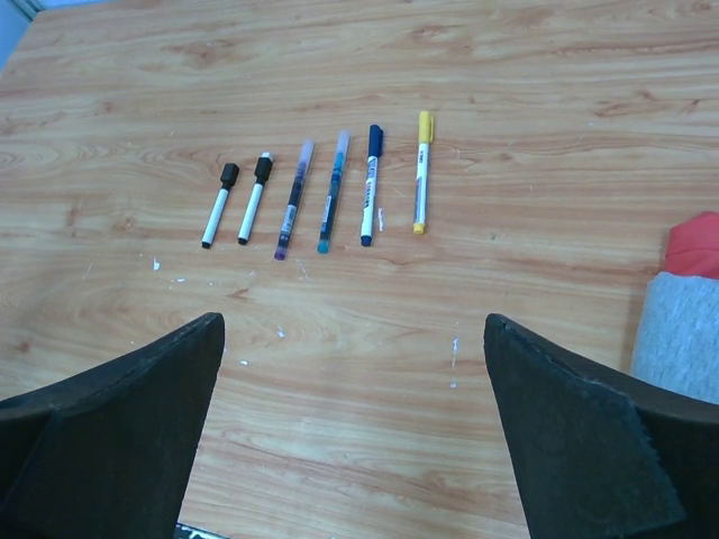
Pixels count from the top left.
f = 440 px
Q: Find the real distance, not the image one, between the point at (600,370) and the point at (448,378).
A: About 0.26 m, straight-line.
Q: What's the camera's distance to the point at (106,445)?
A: Its depth is about 0.08 m.
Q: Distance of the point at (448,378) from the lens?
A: 0.35 m from the camera.
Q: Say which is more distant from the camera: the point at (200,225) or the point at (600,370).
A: The point at (200,225), I'd say.
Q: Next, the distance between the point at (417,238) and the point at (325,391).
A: The distance is about 0.16 m.
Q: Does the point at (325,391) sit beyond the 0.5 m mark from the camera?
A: no
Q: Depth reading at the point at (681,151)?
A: About 0.38 m from the camera.
